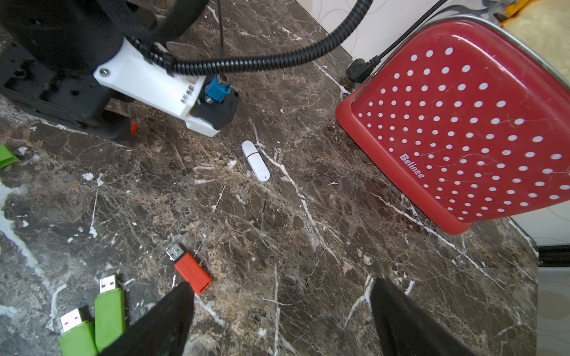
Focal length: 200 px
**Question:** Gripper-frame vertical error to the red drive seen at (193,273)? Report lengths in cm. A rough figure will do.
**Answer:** 8 centimetres down

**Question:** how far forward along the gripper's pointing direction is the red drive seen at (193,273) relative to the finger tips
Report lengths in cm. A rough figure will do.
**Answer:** ~8 centimetres

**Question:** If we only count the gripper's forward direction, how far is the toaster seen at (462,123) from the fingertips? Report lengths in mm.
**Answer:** ~169 millimetres

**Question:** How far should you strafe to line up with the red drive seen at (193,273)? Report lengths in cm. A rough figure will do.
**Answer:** 9 centimetres to the left

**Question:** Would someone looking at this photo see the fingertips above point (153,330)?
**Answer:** yes

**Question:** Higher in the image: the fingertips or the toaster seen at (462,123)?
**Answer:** the toaster seen at (462,123)

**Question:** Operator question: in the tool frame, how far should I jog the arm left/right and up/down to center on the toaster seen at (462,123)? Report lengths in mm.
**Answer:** 202 millimetres to the right, then 37 millimetres up

